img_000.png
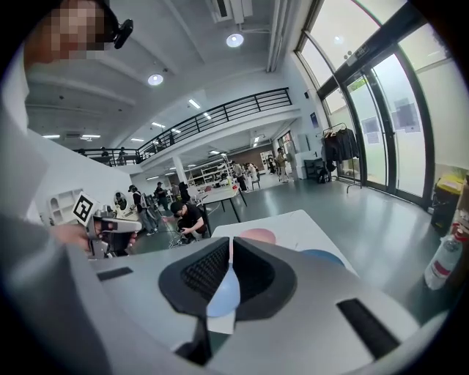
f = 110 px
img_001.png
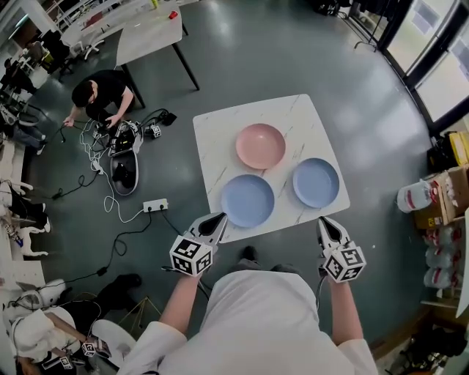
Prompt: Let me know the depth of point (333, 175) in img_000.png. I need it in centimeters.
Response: 271

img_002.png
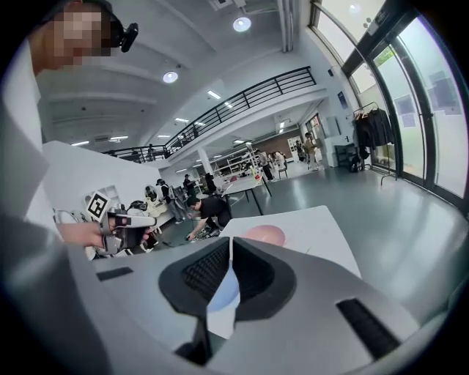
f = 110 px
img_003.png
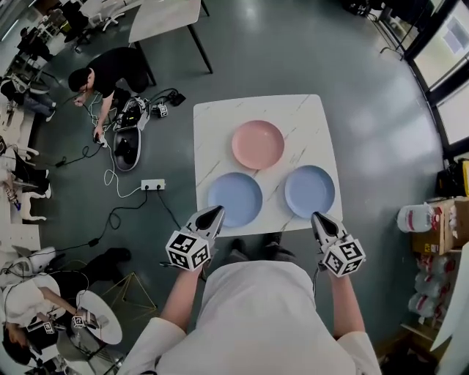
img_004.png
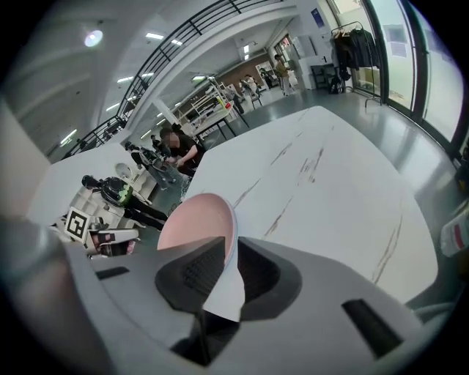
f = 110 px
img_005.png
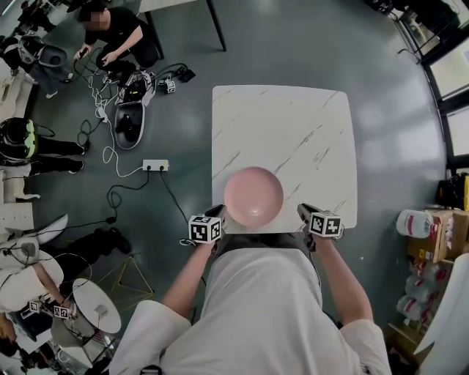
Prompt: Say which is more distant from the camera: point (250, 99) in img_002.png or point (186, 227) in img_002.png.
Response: point (250, 99) in img_002.png

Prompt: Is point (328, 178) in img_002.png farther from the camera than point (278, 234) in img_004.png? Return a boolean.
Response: True

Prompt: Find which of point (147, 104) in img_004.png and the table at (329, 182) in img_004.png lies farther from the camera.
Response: point (147, 104) in img_004.png

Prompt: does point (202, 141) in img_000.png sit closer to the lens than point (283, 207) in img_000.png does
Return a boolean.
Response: False

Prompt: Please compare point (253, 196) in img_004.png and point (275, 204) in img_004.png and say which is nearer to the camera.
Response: point (275, 204) in img_004.png

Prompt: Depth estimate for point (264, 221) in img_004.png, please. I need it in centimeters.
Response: 24

